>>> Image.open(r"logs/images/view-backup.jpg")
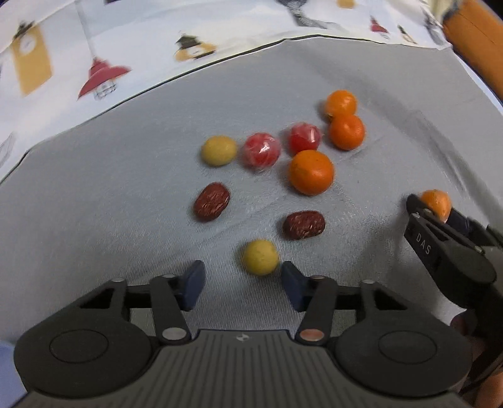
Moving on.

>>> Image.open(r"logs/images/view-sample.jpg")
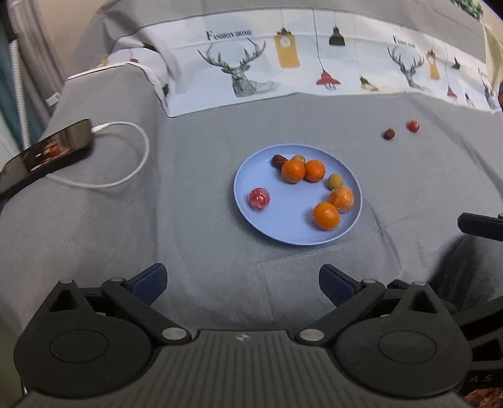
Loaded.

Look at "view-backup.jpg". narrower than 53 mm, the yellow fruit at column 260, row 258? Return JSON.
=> {"result": true}
